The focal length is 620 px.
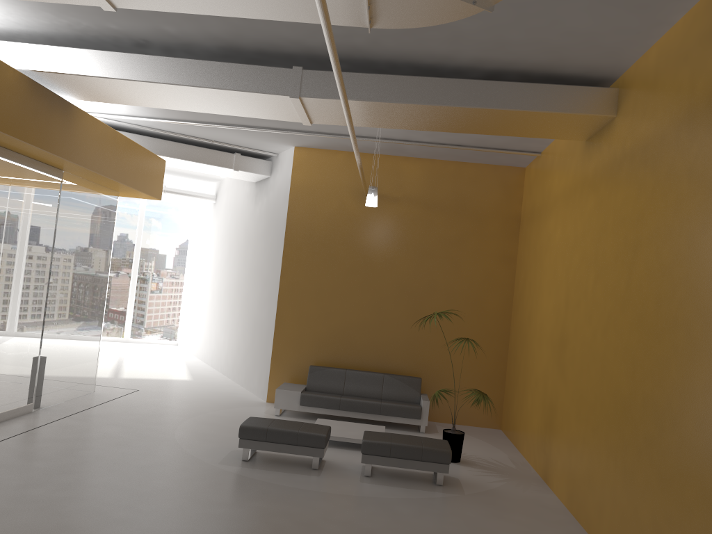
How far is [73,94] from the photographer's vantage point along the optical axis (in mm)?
7357

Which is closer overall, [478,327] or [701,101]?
[701,101]

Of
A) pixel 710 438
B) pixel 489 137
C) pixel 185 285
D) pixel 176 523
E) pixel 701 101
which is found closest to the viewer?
pixel 710 438

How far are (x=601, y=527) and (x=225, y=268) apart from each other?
1028 cm

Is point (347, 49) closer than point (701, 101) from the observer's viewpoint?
No

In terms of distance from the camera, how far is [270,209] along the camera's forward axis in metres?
11.7

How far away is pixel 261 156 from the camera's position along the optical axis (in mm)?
12067

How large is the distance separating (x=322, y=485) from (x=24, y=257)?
15.4 ft

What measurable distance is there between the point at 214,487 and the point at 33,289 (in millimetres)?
3917

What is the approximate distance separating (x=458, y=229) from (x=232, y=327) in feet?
17.6

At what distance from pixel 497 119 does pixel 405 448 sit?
12.3 feet

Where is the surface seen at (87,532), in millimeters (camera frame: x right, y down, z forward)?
(-2054, 2032, 4712)

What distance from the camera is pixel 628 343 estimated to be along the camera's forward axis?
5.33 metres

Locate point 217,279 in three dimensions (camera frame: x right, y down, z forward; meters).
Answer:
(-3.30, 0.29, 14.68)

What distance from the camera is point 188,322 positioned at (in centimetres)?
1693

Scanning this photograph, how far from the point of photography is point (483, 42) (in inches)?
228

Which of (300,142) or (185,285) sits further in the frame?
(185,285)

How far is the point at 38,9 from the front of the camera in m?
6.11

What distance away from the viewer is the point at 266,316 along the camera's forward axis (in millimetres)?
11175

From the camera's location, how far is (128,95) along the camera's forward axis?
7136mm

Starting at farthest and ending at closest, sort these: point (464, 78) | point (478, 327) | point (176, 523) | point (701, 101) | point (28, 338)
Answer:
point (478, 327)
point (28, 338)
point (464, 78)
point (176, 523)
point (701, 101)

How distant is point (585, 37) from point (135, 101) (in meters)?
5.02

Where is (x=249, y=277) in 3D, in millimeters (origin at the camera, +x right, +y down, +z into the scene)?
(-2125, 216, 12356)
